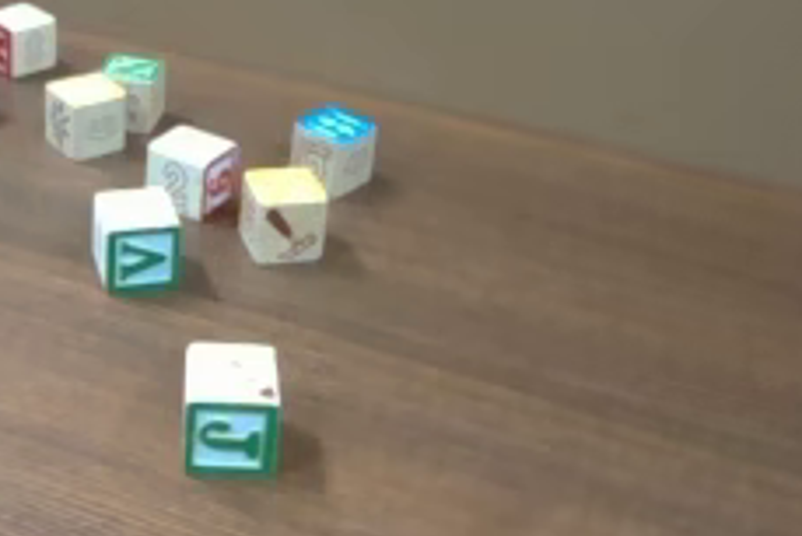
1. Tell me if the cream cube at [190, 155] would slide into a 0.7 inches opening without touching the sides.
nope
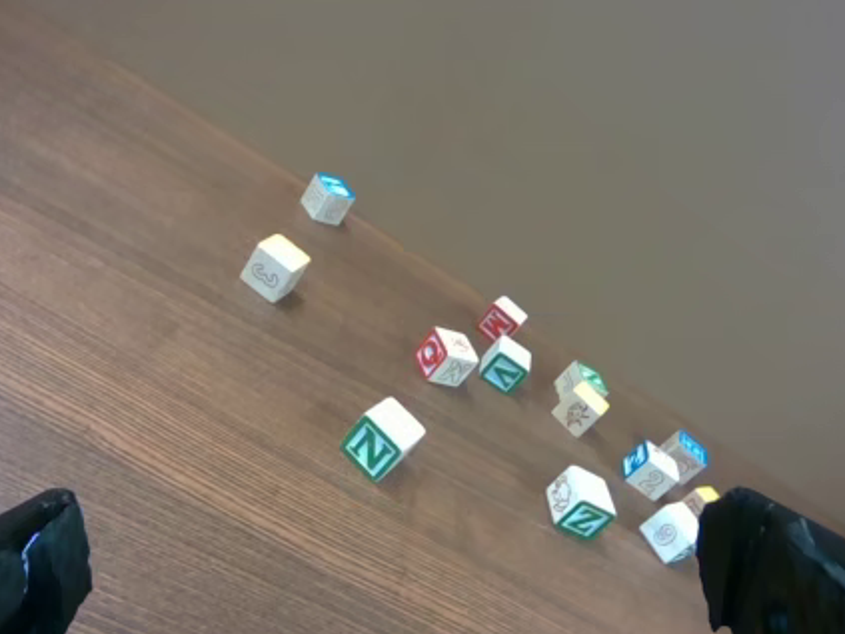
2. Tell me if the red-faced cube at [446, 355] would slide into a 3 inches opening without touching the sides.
yep
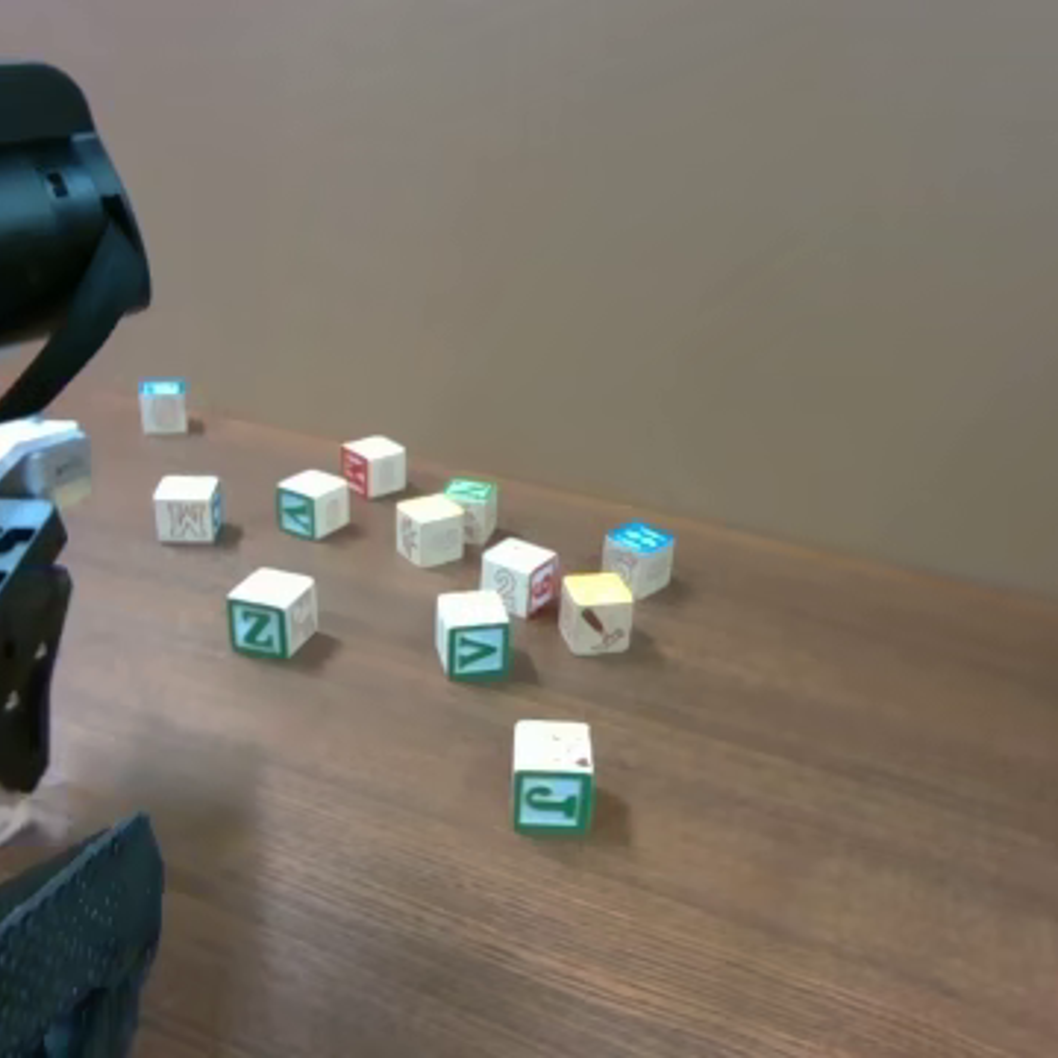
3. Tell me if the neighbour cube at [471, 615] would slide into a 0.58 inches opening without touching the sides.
nope
